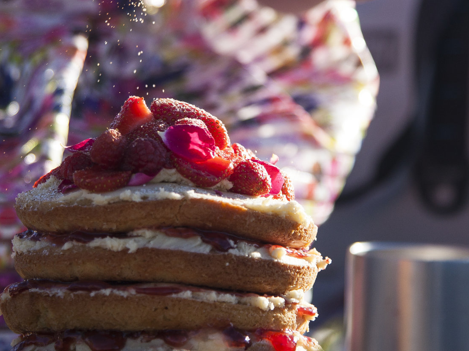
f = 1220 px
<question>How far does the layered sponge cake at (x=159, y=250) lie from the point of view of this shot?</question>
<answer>20.3 in</answer>
